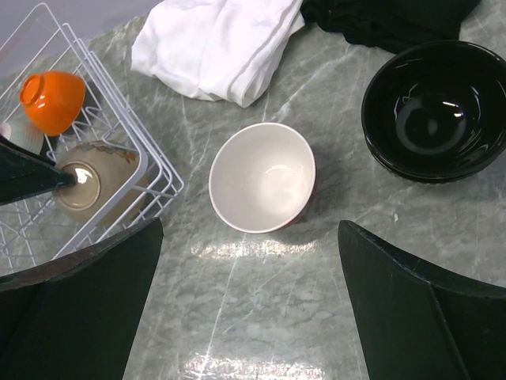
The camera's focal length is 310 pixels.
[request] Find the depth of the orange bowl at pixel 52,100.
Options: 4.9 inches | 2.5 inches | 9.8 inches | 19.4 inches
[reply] 19.4 inches
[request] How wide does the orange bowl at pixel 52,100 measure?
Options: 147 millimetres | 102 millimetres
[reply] 102 millimetres
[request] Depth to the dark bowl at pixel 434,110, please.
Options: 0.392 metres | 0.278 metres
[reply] 0.278 metres
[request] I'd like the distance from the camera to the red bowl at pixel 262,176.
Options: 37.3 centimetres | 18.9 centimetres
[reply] 37.3 centimetres
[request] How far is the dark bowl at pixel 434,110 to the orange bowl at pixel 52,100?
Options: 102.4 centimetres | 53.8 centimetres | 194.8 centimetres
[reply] 53.8 centimetres
